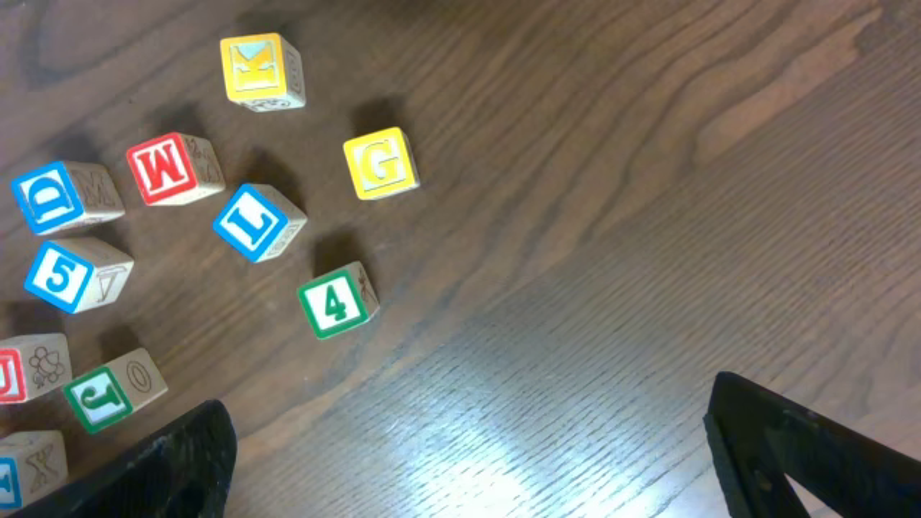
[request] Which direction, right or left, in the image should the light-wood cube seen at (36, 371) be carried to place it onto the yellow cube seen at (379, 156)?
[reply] Right
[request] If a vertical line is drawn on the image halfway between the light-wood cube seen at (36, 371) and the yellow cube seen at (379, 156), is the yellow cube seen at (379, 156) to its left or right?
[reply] Right
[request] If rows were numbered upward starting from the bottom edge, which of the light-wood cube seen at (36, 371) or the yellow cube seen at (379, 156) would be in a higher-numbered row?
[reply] The yellow cube
